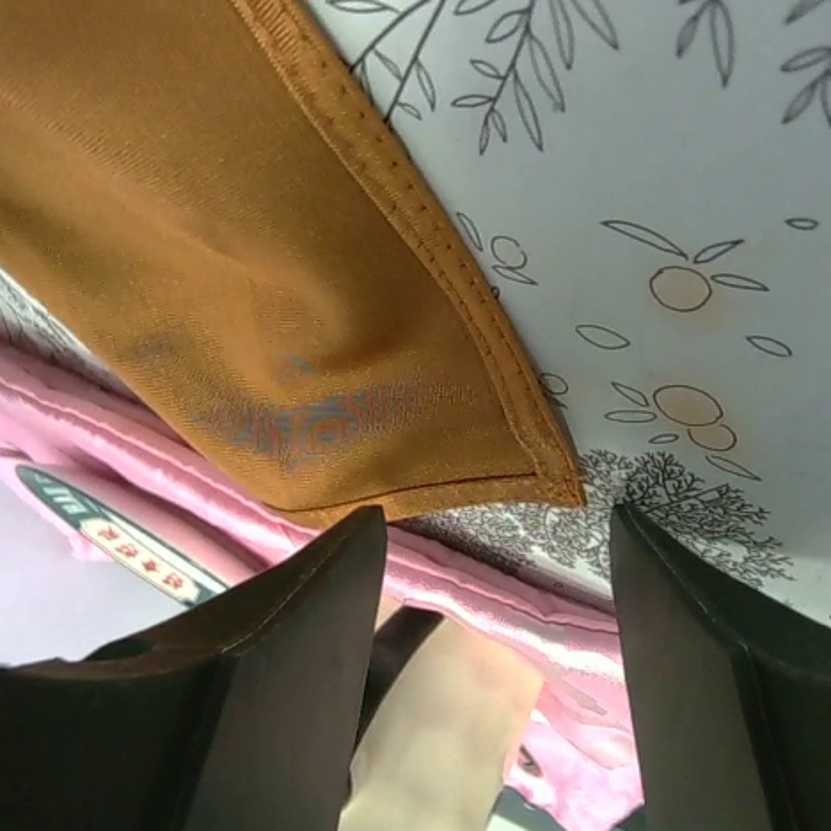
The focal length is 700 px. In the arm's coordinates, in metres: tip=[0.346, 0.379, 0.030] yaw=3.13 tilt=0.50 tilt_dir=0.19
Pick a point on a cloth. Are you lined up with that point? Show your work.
Cloth: pixel (180, 169)
Spot straight below the gripper: (509, 502)
Offset right in the image ≈ -0.059 m
Offset up in the image ≈ 0.066 m
Image right, in the arm's axes = (cos(yaw), sin(yaw)) = (cos(3.13), sin(3.13)) = (-1.000, 0.012)
Image up, in the arm's axes = (-sin(yaw), cos(yaw)) = (-0.012, -1.000)
Move = offset right · image right + offset up · image up = -0.059 · (-1.000, 0.012) + 0.066 · (-0.012, -1.000) = (0.058, -0.067) m
Goal = tip + move = (0.346, 0.379) + (0.058, -0.067) = (0.404, 0.312) m
Length of the move = √(0.058² + (-0.067)²) = 0.089 m
Lined up (within 0.02 m)? 0.089 ≥ 0.02, so no
